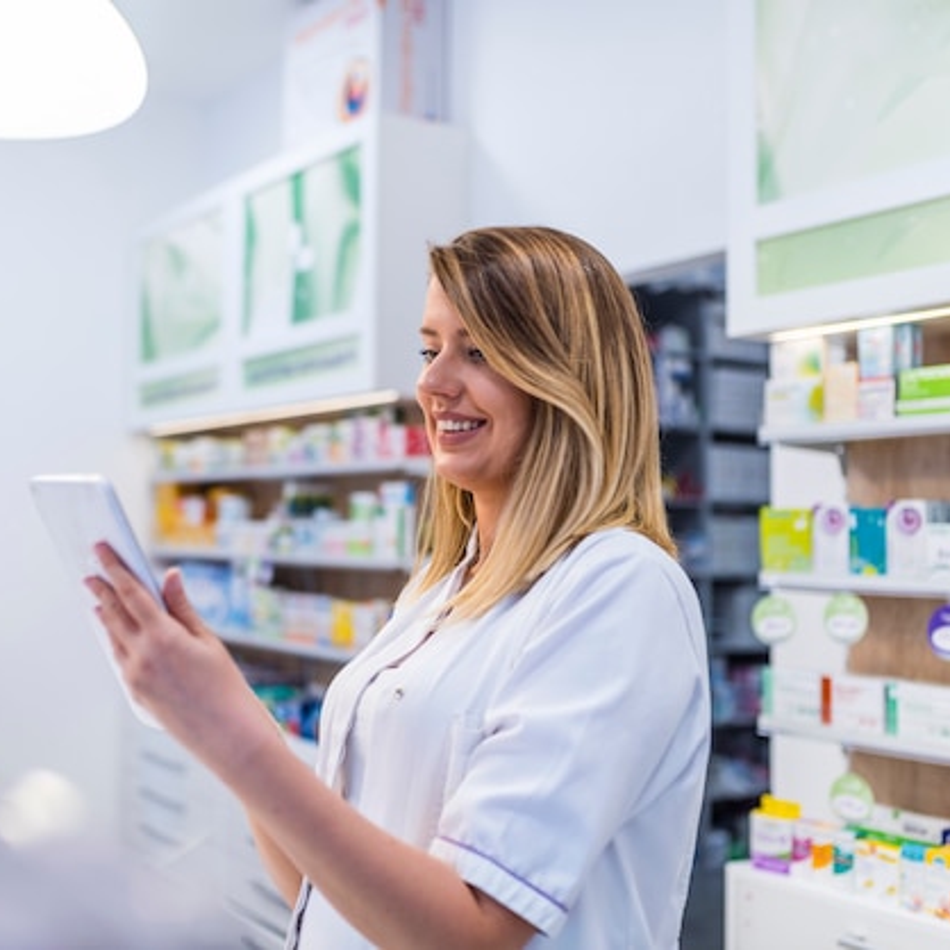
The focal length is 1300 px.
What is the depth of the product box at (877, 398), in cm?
288.5
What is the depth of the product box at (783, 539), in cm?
304.7
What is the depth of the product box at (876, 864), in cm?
279.1
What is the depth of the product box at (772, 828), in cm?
300.8
